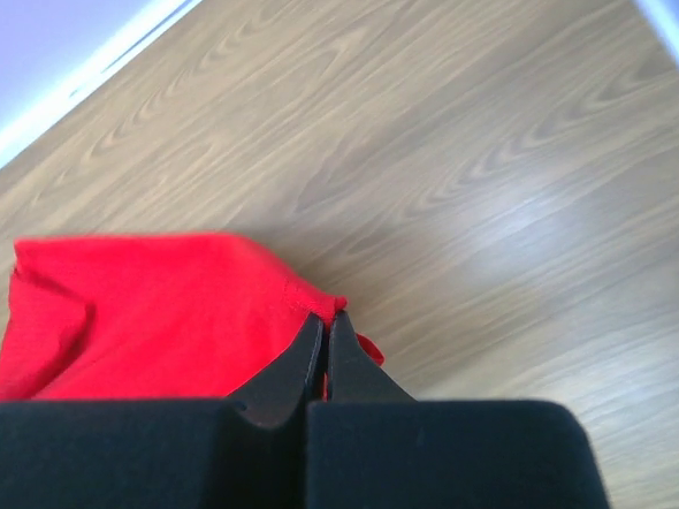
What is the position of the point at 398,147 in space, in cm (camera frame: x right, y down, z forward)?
(5.1, -9.1, 38.5)

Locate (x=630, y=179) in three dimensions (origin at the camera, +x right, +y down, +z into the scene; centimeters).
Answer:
(21.3, -5.5, 32.5)

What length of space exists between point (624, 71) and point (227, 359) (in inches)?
15.63

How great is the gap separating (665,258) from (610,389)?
0.103 meters

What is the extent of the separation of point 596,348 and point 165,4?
51.6 centimetres

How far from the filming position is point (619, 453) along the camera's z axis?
320mm

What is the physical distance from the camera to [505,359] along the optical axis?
1.146 feet

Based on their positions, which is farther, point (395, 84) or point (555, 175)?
point (395, 84)

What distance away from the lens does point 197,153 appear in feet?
1.489

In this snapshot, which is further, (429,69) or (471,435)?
(429,69)

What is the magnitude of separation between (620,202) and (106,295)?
48.1 cm

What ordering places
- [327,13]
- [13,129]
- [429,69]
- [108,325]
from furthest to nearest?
[13,129] > [108,325] > [327,13] > [429,69]

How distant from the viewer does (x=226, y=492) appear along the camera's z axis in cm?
4.0

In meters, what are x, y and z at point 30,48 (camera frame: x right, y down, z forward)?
(-0.315, -0.209, 0.463)

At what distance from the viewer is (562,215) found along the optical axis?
0.340 m

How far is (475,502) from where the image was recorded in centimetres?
2.9

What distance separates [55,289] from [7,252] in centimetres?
10.6

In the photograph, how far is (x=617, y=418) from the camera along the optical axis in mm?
322

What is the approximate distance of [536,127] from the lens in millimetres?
348

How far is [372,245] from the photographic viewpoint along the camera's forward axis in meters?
0.390

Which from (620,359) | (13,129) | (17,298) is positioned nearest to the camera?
(620,359)

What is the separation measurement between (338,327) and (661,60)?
34.4cm

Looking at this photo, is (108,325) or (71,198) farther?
(71,198)
